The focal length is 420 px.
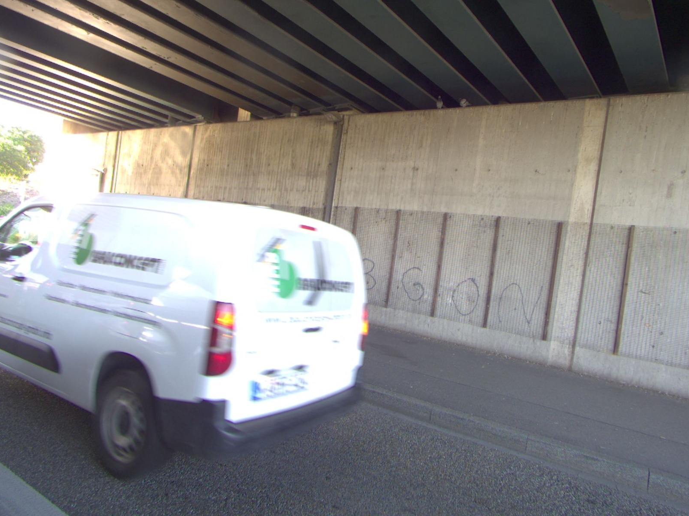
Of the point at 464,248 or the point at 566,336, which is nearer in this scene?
the point at 566,336

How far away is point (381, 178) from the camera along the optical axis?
30.4 feet

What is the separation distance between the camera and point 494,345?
24.8 feet

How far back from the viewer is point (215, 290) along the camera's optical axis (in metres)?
2.49

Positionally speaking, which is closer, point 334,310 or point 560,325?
point 334,310

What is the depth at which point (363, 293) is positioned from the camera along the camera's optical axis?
3.54 m

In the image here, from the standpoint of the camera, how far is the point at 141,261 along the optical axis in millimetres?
2930

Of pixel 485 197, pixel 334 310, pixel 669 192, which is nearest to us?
pixel 334 310

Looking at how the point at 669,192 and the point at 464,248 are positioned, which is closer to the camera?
the point at 669,192

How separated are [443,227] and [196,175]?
807 centimetres

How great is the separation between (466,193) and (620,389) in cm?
414

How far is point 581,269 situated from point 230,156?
30.6 ft

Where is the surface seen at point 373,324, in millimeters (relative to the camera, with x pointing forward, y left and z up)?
(3745, -260, -572)

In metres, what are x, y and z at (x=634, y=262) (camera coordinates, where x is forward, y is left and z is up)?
(6.43, -4.59, -0.07)

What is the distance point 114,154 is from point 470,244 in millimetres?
13403

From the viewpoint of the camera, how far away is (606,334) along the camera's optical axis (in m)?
6.58

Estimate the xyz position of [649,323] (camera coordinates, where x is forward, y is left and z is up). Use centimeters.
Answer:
(627, -474, -98)

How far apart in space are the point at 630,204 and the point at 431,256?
3.50 meters

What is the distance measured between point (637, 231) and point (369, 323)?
210 inches

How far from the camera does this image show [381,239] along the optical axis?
9.14m

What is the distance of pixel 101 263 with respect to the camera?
122 inches

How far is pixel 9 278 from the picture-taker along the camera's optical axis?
12.3 ft

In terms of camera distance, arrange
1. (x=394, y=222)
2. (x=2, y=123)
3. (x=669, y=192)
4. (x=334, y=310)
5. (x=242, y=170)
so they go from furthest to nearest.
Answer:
(x=2, y=123) > (x=242, y=170) > (x=394, y=222) > (x=669, y=192) > (x=334, y=310)
